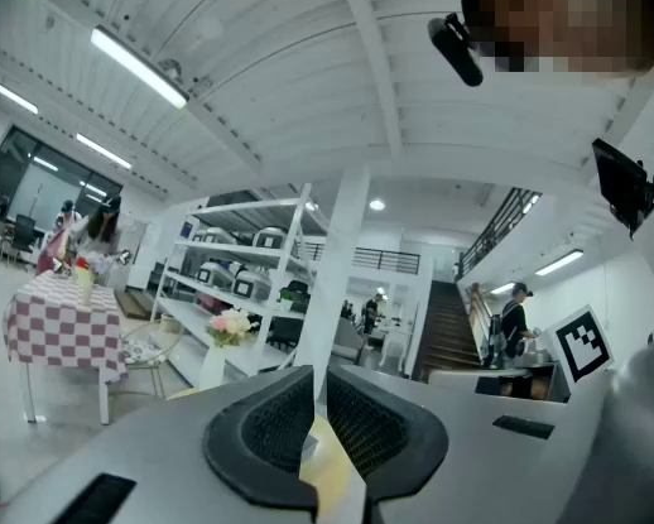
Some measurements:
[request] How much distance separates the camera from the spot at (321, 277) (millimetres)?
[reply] ~1655 mm
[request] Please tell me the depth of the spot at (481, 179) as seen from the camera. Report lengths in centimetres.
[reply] ~151 cm
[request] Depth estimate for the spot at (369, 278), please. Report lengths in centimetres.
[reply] ~711 cm
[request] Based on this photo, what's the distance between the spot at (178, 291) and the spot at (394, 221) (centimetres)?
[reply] ~794 cm
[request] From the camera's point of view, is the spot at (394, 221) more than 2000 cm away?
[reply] No
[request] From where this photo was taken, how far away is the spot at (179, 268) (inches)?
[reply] ~186 in
